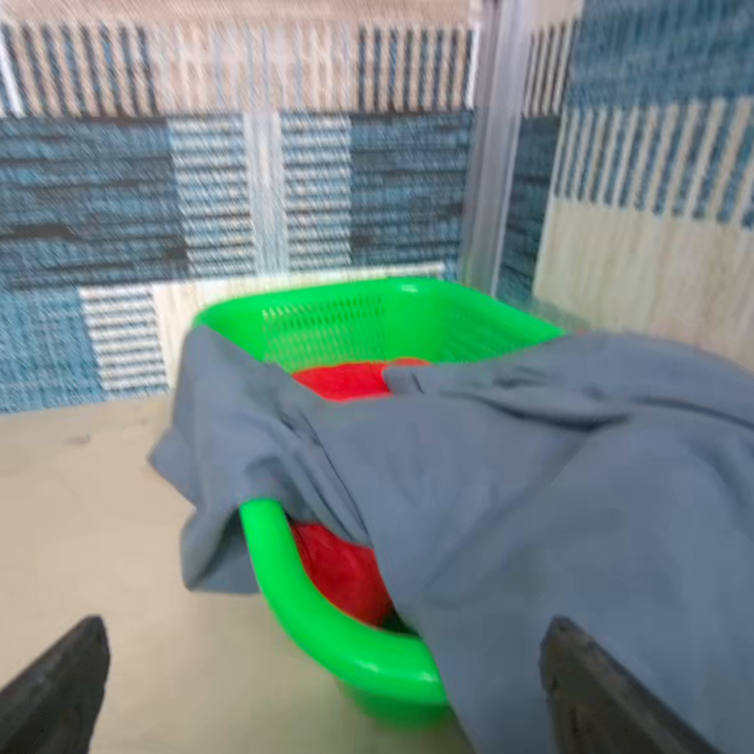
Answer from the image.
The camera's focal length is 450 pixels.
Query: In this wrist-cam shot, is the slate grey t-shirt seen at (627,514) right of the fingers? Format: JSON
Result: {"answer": true}
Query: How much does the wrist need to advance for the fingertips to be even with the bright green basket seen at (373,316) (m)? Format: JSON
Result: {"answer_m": 0.398}
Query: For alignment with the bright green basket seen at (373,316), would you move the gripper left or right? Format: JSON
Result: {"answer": "right"}
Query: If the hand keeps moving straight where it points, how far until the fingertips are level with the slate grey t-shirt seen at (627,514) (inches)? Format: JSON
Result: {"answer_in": 2.0}
